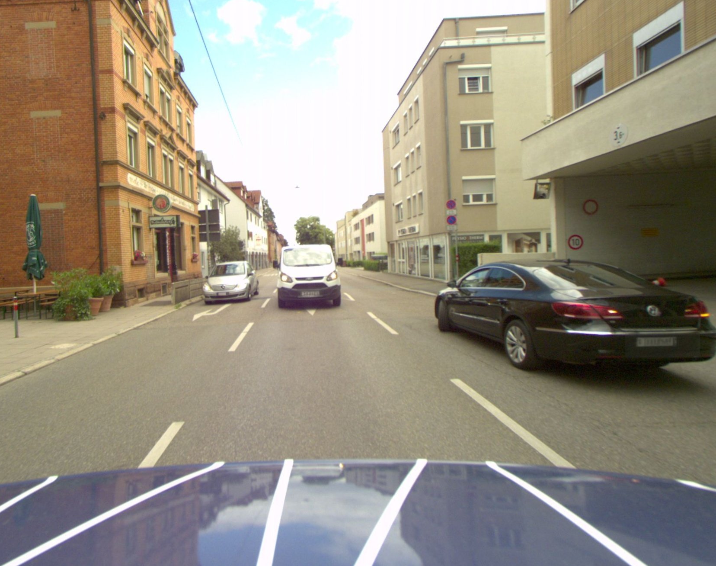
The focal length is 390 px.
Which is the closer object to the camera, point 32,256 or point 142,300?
point 32,256

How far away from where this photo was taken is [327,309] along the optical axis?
42.0ft

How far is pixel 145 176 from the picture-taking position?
48.3ft

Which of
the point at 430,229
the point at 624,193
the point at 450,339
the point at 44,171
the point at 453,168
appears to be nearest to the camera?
the point at 450,339

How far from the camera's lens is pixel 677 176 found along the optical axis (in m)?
16.7

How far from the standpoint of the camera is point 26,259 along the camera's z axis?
475 inches

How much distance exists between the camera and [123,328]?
979 cm

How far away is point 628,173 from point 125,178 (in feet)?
59.7

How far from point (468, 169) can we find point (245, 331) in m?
15.5

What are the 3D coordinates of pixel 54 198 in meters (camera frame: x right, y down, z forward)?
(-10.72, -2.94, 12.05)

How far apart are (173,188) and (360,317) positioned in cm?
1349

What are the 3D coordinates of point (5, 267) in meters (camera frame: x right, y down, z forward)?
(-12.54, -0.50, 11.96)

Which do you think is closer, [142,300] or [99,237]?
[99,237]

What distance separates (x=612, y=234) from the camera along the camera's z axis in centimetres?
1647

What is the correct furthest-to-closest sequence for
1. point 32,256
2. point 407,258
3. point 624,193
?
point 407,258 → point 624,193 → point 32,256

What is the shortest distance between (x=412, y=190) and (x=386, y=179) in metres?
7.50

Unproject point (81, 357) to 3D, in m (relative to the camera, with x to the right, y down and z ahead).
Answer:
(-5.33, 1.44, 6.78)

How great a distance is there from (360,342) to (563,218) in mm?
11599

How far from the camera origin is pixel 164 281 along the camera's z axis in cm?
1668

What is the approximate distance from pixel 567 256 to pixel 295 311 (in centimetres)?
1067

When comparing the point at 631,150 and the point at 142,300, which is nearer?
the point at 631,150

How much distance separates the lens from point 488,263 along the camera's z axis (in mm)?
15930

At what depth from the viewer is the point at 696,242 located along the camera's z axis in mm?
16955
